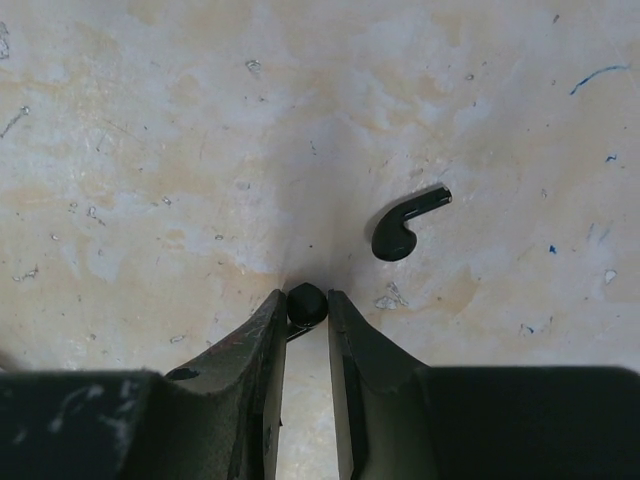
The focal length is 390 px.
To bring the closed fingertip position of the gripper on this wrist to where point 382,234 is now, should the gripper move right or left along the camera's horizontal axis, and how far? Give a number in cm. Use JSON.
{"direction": "right", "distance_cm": 2.5}

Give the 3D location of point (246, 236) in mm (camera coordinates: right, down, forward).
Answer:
(-27, -2, 143)

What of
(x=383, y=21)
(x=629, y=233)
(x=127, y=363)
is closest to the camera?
(x=383, y=21)

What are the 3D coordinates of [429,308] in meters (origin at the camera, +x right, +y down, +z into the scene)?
(0.043, 0.025, 0.152)

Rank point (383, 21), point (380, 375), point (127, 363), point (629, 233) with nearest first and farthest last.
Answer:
point (380, 375) < point (383, 21) < point (629, 233) < point (127, 363)

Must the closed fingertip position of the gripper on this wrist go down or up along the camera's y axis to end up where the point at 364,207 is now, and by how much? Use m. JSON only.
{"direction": "up", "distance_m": 0.033}

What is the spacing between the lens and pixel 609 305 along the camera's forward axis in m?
0.15

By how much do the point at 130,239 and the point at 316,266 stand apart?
7.0 centimetres

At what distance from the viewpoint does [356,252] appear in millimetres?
144

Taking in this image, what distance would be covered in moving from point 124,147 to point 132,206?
2.1 centimetres

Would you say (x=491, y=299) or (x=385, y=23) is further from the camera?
(x=491, y=299)

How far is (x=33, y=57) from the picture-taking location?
123 millimetres

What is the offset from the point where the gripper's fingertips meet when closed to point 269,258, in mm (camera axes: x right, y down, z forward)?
(-15, -14, -3)

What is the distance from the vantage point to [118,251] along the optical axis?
146 millimetres

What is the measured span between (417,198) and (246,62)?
0.233 feet

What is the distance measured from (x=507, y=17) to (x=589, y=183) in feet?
0.20

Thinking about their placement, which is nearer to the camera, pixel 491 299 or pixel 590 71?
pixel 590 71

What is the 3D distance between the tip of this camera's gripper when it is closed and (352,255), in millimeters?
23

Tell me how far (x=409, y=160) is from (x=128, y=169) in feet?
0.32

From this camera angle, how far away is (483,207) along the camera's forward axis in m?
0.14

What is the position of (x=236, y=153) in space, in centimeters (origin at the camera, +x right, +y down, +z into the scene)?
(-2.8, -3.0, 13.3)

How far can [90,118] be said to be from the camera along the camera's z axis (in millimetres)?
129

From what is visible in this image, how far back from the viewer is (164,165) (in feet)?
0.44

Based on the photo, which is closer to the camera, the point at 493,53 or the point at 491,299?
the point at 493,53

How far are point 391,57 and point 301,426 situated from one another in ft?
0.50

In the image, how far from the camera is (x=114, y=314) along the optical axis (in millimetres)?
156

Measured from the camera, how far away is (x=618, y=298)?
0.15 metres
